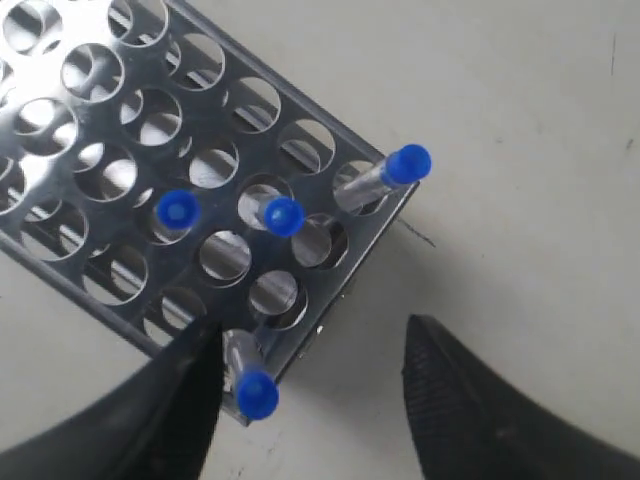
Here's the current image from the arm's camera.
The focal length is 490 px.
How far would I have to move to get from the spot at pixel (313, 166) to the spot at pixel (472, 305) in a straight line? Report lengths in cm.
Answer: 14.5 centimeters
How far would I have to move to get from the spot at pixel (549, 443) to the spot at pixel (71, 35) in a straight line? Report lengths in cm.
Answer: 19.3 centimeters
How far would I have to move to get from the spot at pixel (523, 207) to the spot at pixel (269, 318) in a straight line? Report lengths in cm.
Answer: 18.2 centimeters
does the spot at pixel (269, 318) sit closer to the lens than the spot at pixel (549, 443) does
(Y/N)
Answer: N
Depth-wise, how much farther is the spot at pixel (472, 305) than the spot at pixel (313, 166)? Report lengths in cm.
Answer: 9.0 centimeters
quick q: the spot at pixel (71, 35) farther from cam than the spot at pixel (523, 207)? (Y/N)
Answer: N
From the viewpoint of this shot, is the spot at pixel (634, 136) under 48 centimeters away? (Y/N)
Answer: Y
